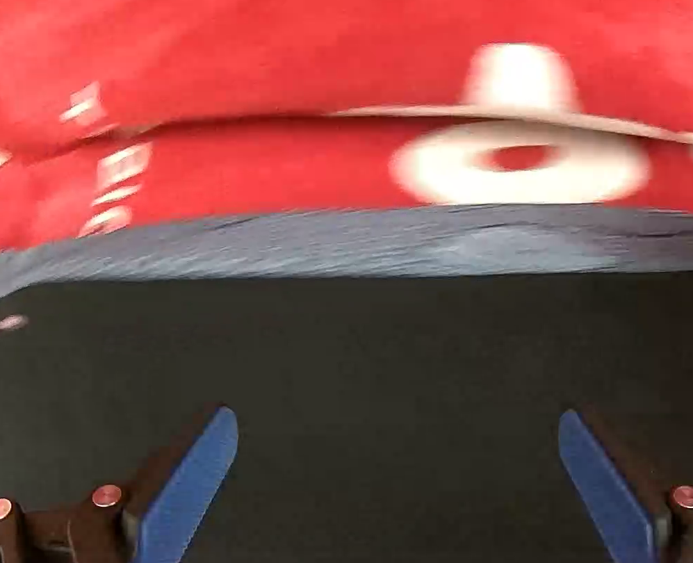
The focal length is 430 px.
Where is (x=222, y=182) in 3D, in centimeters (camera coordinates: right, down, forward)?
(-7.1, -5.5, 22.9)

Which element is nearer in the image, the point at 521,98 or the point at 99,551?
the point at 99,551

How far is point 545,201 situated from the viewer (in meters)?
0.199

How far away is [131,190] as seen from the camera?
240 mm

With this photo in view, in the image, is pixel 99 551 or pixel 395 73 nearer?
pixel 99 551

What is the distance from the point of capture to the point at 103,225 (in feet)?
0.777

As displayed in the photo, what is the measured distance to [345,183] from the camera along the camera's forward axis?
8.53 inches

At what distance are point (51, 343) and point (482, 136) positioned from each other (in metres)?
0.275

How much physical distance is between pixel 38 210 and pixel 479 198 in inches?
11.90

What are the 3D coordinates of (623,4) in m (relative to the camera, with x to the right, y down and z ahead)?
(0.117, -0.124, 0.127)

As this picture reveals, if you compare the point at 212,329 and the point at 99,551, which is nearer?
the point at 99,551

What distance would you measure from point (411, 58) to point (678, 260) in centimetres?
17.4

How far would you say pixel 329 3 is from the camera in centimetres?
15.5

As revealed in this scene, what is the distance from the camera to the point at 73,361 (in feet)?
0.658

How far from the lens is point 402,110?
0.648 ft

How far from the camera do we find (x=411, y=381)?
174 millimetres

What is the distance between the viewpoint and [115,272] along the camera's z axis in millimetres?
211

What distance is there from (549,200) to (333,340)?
13.0 centimetres

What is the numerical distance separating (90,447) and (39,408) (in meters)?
0.053

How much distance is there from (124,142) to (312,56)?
0.153 m

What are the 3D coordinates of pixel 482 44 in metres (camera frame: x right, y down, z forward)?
(0.058, -0.106, 0.161)
